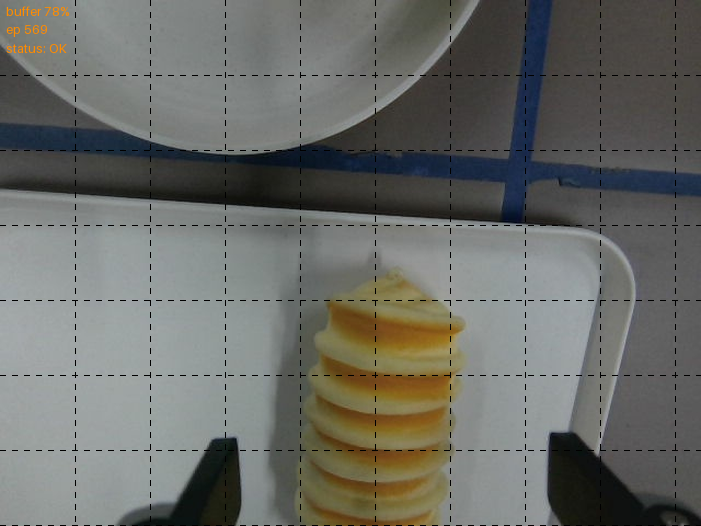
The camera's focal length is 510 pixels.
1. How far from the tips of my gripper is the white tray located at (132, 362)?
134 mm.
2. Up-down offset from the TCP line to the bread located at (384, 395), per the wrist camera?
Offset is 3 mm up.
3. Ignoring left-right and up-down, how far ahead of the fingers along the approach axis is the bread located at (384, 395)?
Still 35 mm.
